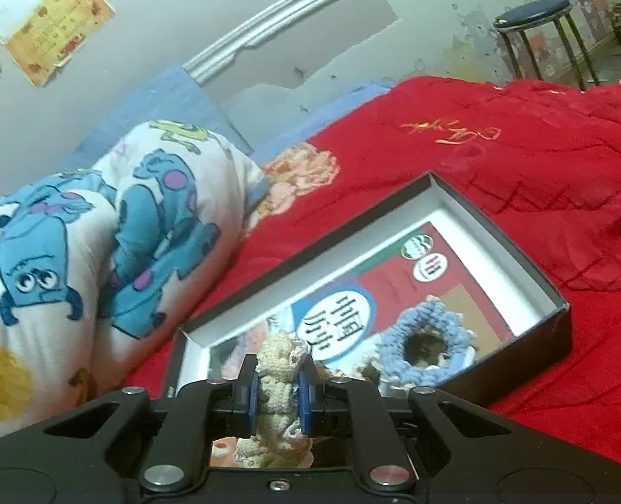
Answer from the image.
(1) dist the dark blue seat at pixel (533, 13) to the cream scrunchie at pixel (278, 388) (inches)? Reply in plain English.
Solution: The actual distance between the dark blue seat at pixel (533, 13) and the cream scrunchie at pixel (278, 388) is close to 50.1 inches.
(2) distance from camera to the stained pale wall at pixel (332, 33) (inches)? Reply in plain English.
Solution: The stained pale wall at pixel (332, 33) is at a depth of 44.9 inches.
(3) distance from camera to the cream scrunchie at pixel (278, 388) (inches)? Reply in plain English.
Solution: Seen from the camera, the cream scrunchie at pixel (278, 388) lies at a depth of 4.7 inches.
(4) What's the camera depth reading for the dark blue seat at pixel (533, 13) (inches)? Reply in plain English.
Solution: The dark blue seat at pixel (533, 13) lies at roughly 33.5 inches from the camera.
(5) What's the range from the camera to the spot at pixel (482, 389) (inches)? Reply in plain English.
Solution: The distance from the camera to the spot at pixel (482, 389) is 7.2 inches.
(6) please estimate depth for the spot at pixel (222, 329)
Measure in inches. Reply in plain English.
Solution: The spot at pixel (222, 329) has a depth from the camera of 16.0 inches.
